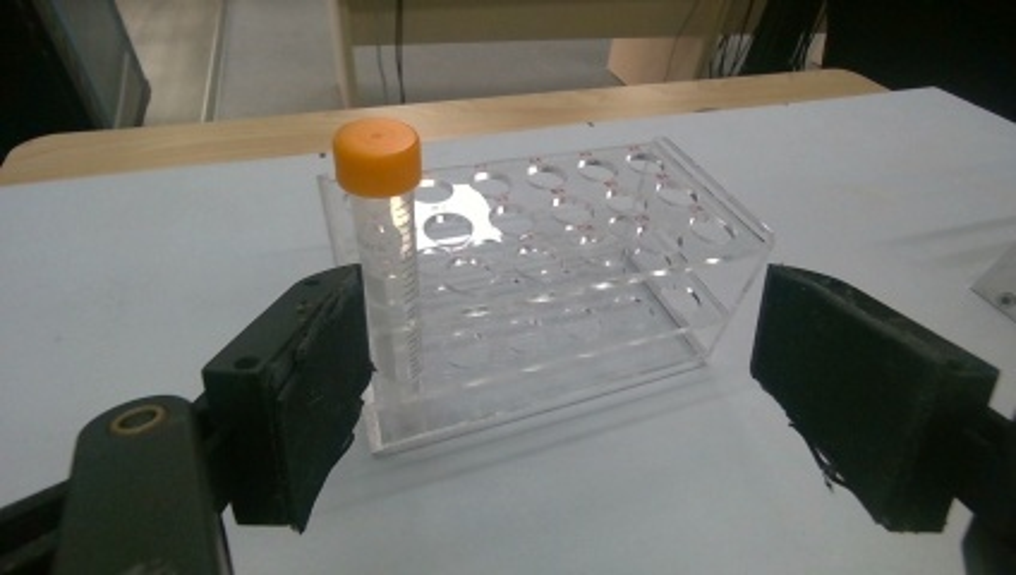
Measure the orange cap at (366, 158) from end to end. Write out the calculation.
Physical size: about 1.9 cm
Edge pixels: (336, 158), (420, 158)
Size in pixels = 420 - 336 = 84 px
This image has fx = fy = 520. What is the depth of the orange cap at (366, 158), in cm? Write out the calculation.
Depth = focal length * physical size / size in pixels = 520 * 1.9 / 84 = 11.8 cm
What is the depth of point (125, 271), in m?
0.251
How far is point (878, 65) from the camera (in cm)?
118.9
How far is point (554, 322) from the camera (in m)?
0.181
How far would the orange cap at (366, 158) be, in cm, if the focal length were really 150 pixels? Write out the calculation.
Depth = focal length * physical size / size in pixels = 150 * 1.9 / 84 = 3.4 cm
